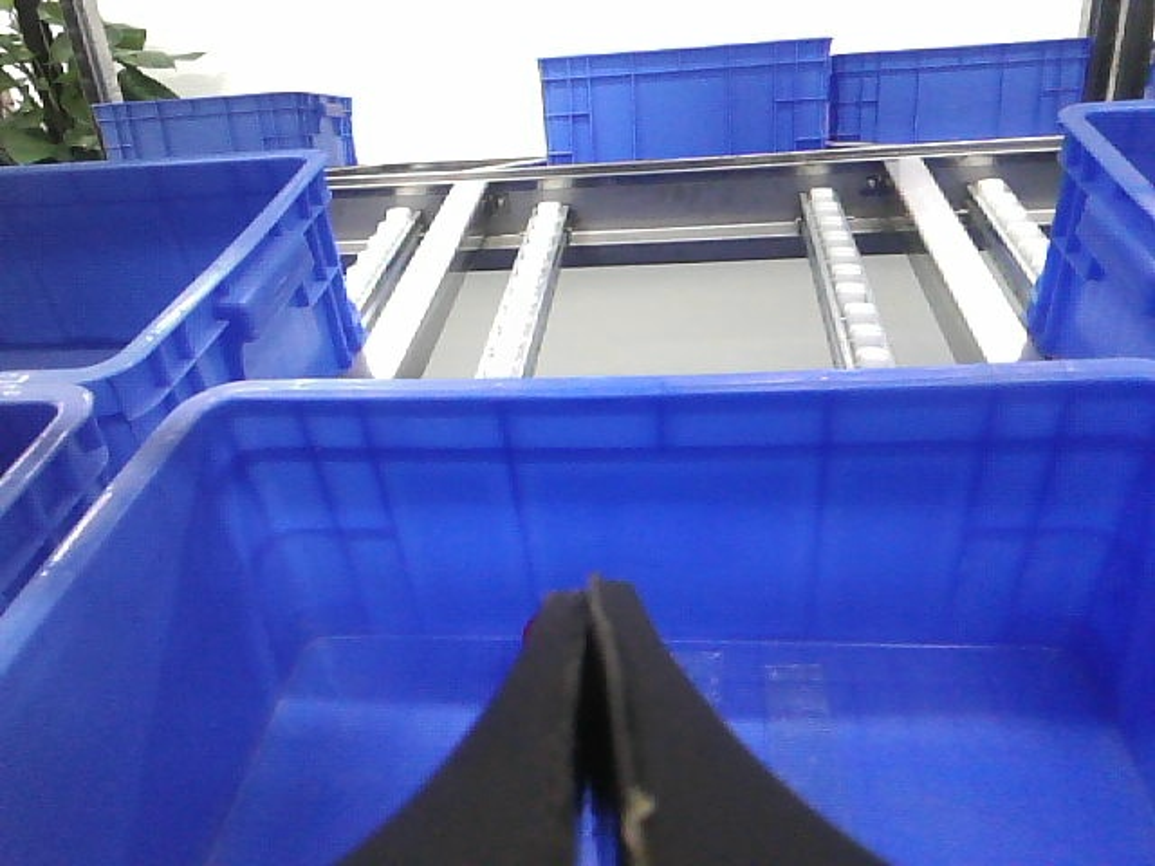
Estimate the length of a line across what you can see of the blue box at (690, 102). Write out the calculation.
Real size ≈ 42.1 cm
Edges: (546, 113), (827, 93)
Size in pixels = √((827 - 546)² + (113 - 93)²) = 282 px
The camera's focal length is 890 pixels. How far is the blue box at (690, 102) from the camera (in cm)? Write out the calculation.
Distance = focal length × real size / size in pixels = 890 × 42.1 / 282 = 132.9 cm
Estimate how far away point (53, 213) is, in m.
0.727
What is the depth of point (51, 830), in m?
0.298
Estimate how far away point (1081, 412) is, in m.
0.364
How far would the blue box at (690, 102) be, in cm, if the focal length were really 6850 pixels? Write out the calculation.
Distance = focal length × real size / size in pixels = 6850 × 42.1 / 282 = 1022.6 cm
